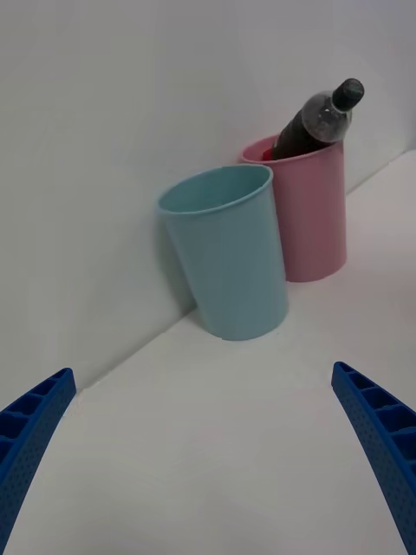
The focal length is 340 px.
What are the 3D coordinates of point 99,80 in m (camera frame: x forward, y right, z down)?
(0.423, -0.135, -0.249)

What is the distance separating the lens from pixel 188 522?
336 mm

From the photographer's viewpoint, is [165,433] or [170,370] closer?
[165,433]

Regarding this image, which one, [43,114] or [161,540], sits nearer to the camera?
[161,540]

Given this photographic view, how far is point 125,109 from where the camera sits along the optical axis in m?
0.454

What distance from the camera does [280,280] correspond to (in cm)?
51.5

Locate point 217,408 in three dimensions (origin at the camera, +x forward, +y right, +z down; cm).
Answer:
(43.9, 1.3, 16.8)

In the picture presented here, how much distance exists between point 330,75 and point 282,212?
0.361 metres

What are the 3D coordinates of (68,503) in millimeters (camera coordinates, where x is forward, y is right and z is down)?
(390, -160, 259)

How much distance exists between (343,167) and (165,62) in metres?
0.308

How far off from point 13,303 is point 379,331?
49.2 centimetres

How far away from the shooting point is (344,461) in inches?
13.46

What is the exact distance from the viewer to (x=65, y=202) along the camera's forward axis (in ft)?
1.452

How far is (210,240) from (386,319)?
0.279 m

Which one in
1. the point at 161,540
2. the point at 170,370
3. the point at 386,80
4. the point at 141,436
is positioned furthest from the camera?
the point at 386,80

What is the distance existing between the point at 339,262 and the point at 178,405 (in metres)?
0.369

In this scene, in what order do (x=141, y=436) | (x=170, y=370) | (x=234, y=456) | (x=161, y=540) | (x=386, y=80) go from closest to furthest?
1. (x=161, y=540)
2. (x=234, y=456)
3. (x=141, y=436)
4. (x=170, y=370)
5. (x=386, y=80)

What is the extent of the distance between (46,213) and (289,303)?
1.286ft

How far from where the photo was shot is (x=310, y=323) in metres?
0.519

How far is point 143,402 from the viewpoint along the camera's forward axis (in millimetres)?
482

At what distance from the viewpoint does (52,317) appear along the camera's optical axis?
476 mm

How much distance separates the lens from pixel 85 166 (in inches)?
17.49
